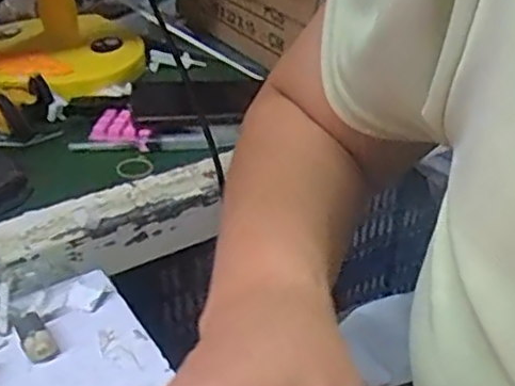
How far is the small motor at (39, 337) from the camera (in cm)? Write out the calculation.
Edge pixels: (20, 315), (50, 361)
True size ≈ 3.2 cm
Apparent size = √((50 − 20)² + (361 − 315)²) = 55 px
Focal length ≈ 700 px
Depth = focal length × true size / apparent size = 700 × 3.2 / 55 = 40.7 cm
